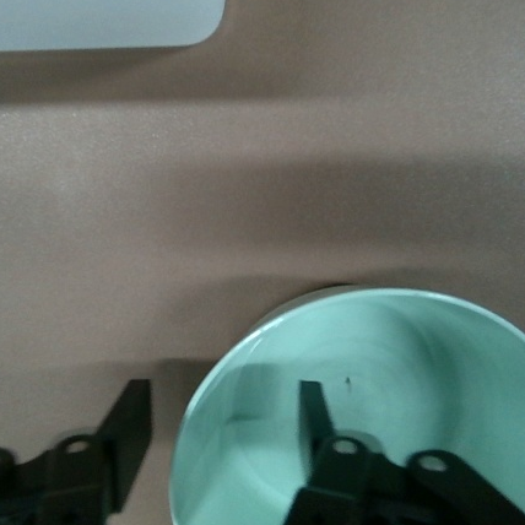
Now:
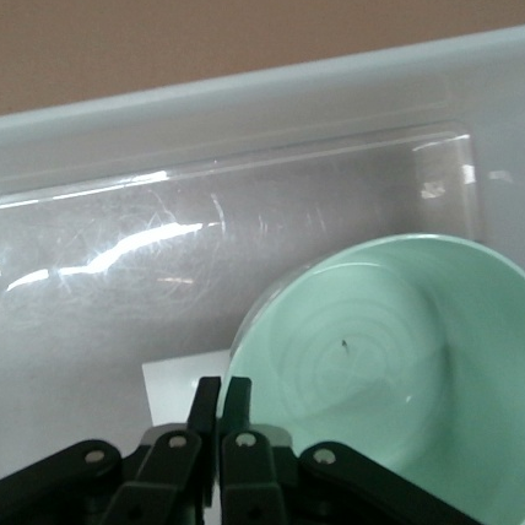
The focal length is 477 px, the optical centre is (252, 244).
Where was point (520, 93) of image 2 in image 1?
out of view
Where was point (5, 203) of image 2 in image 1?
out of view
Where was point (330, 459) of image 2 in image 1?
on the gripper
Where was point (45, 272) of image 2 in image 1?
out of view
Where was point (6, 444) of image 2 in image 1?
out of view
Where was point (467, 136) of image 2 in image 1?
out of view
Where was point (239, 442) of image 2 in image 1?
on the gripper
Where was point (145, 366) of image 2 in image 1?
out of view
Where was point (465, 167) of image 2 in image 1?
out of view
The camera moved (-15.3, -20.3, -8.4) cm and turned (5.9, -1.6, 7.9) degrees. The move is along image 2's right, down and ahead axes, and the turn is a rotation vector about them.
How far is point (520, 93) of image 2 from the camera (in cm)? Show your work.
Match in image 1: out of view, so can't triangulate
Depth: about 20.2 cm
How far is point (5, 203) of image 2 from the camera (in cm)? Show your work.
Match in image 1: out of view, so can't triangulate
Depth: about 22.5 cm
